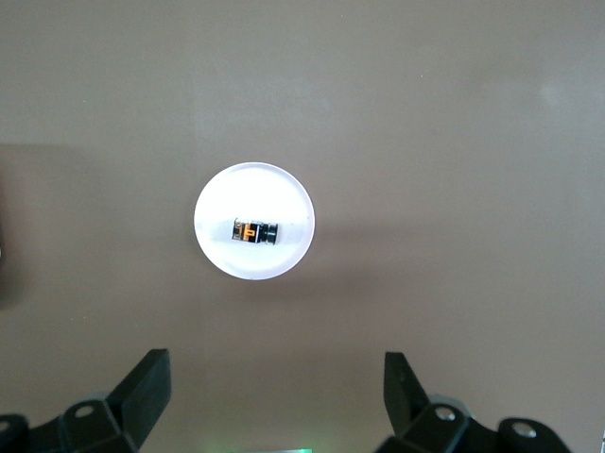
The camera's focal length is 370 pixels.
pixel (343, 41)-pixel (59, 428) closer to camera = pixel (59, 428)
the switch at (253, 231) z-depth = 55.0 cm
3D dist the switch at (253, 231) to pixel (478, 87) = 41.6 cm
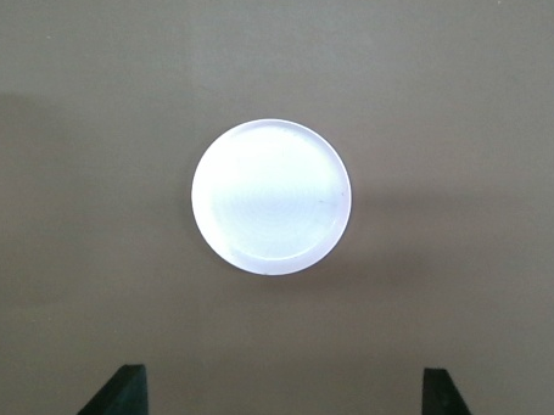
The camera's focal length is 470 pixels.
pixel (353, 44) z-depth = 52.7 cm
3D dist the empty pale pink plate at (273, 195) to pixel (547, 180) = 33.1 cm
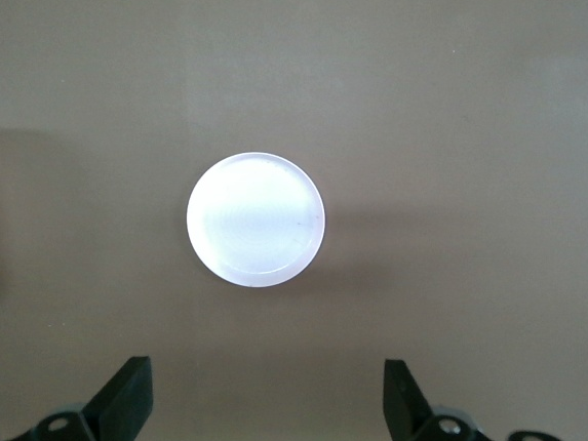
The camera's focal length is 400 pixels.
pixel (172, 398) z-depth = 60.3 cm
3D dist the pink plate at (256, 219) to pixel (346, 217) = 12.5 cm
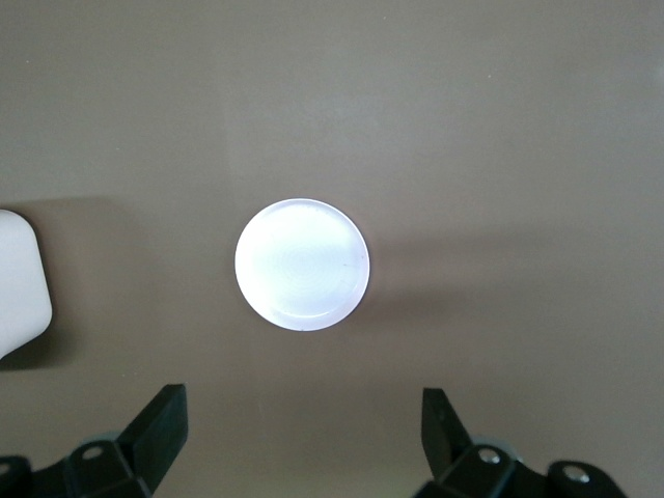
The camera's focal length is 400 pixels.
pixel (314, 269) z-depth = 56.0 cm
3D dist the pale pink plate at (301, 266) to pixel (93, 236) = 31.2 cm
